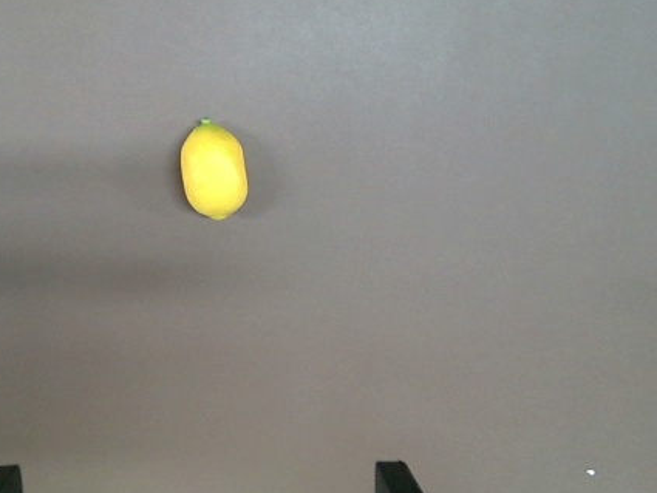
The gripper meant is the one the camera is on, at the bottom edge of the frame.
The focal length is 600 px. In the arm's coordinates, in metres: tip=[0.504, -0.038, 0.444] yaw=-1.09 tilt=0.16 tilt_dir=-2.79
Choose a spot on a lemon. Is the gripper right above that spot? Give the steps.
Lemon: pixel (214, 172)
Spot straight below the gripper: (231, 202)
Gap right in the image ≈ -0.016 m
Gap up in the image ≈ 0.028 m
Image right, in the arm's axes = (cos(yaw), sin(yaw)) = (cos(-1.09), sin(-1.09)) = (0.462, -0.887)
Image up, in the arm's axes = (-sin(yaw), cos(yaw)) = (0.887, 0.462)
Move = gap right × image right + gap up × image up = -0.016 × (0.462, -0.887) + 0.028 × (0.887, 0.462) = (0.017, 0.027) m
Goal = tip + move = (0.504, -0.038) + (0.017, 0.027) = (0.521, -0.011) m
Length of the move = √(0.017² + 0.027²) = 0.032 m
Lined up (within 0.02 m)? 0.032 ≥ 0.02, so no
